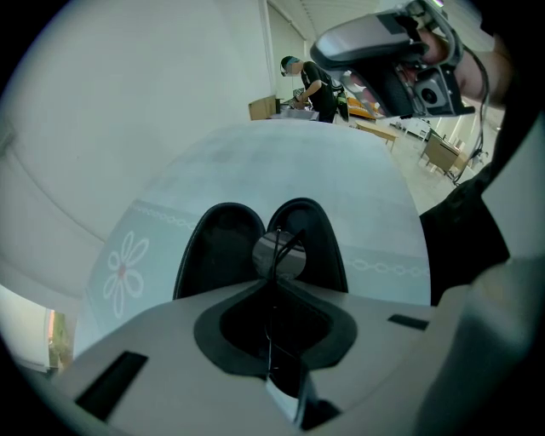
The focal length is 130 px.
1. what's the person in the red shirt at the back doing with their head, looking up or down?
the person at the back is actually wearing a black shirt, and they're looking down.
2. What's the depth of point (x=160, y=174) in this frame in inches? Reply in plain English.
I'd estimate 11.4 inches.
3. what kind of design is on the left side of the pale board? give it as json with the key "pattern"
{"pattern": "flower outline"}
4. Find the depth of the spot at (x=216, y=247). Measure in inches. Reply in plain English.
It's 5.2 inches away.
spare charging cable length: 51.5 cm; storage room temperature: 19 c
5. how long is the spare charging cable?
the spare charging cable is 51.5 cm long.
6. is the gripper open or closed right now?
it looks closed or nearly closed
